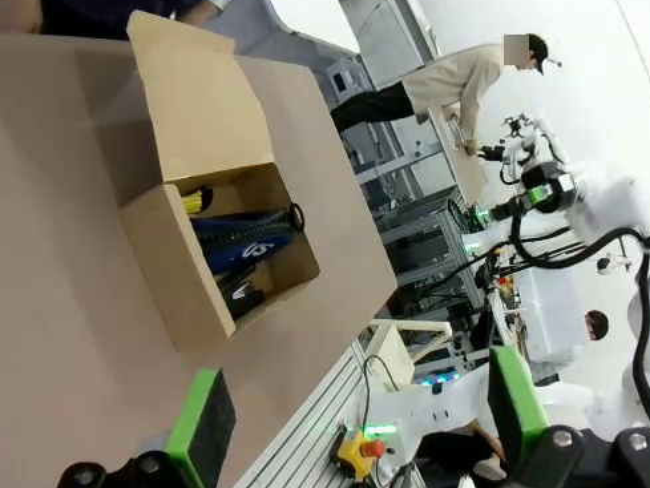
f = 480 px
Input: What's the depth of the black stapler @ column 246, row 299 in this frame in centimeters?
Output: 67cm
Input: depth check: the surface at column 636, row 202 vs the surface at column 554, row 21, which is farther
Output: the surface at column 554, row 21
Input: From where the camera is, is the surface at column 649, row 184 the more distant one compared to the surface at column 196, row 299? Reply YES or NO.
Output: YES
Input: Give me the depth of the surface at column 649, row 55. I need it in centimeters.
Output: 319cm
Input: Tell me how far into the scene the surface at column 550, row 35 sits, measured from the camera. I need it in centimeters.
Output: 354cm
Input: What's the camera's distance to the surface at column 468, row 176 in centimeters?
Output: 262cm
